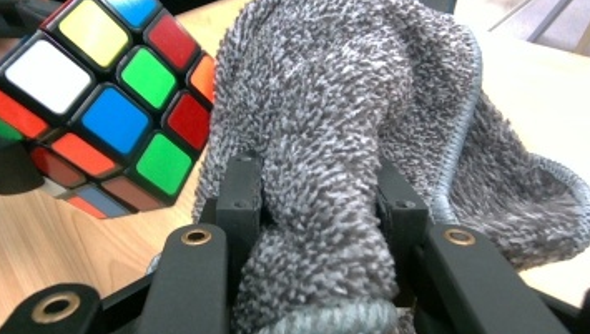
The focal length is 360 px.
The cloth seen at column 341, row 125: more than 19 centimeters from the lens or not?
a. No
b. Yes
a.
Can you tell me whether the point at column 441, row 261 or the cube seen at column 103, row 90 is closer to the camera?
a. the cube seen at column 103, row 90
b. the point at column 441, row 261
b.
What's farther from the viewpoint: the point at column 417, row 137 or the point at column 218, row 256?
a. the point at column 417, row 137
b. the point at column 218, row 256
a.
Estimate the camera's range to the point at column 45, row 256.
a. 11 centimeters
b. 22 centimeters
b.
Of the point at column 422, row 113 and the point at column 9, row 263, which has the smaller depth?
a. the point at column 9, row 263
b. the point at column 422, row 113
b.
From the camera, how far is the point at column 369, row 294?
a. 14 centimeters
b. 6 centimeters
b.
Next, the distance between the cube seen at column 103, row 90 and the cloth seen at column 341, row 125.
a. 7 centimeters
b. 22 centimeters
c. 39 centimeters
d. 12 centimeters
a.
